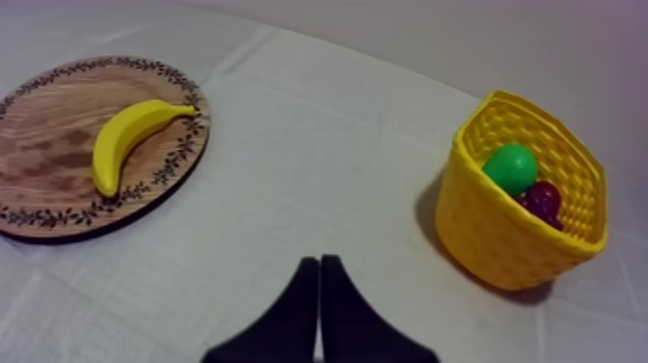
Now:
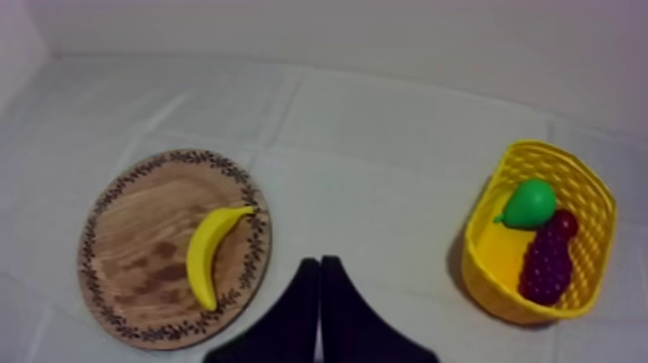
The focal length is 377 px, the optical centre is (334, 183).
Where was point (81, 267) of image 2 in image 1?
out of view
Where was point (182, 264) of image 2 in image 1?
[90, 151]
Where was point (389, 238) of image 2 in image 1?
[347, 174]
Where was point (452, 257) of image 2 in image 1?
[423, 205]
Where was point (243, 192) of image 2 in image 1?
[186, 98]
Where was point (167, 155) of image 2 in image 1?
[114, 59]
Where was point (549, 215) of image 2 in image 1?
[530, 182]
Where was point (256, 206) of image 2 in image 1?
[198, 111]
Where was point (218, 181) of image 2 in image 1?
[161, 87]
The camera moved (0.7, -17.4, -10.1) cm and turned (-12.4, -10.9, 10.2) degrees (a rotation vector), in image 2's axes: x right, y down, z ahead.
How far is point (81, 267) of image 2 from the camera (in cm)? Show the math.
Match in image 1: out of view, so can't triangulate
Depth ≈ 44.9 cm
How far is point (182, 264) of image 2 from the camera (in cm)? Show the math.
Match in image 1: (90, 151)
Lens distortion: too large to triangulate
Depth ≈ 46.1 cm
